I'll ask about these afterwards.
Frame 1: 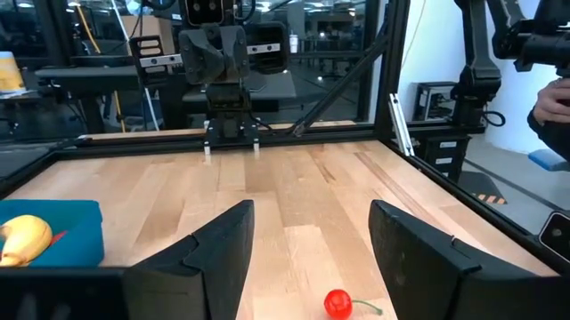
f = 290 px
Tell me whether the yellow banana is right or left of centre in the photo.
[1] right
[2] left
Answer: [2] left
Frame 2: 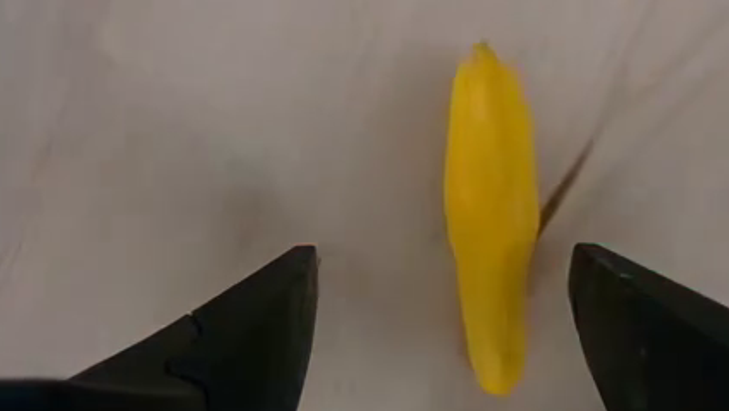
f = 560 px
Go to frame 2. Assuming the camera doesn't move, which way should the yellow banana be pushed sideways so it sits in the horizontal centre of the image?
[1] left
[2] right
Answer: [1] left
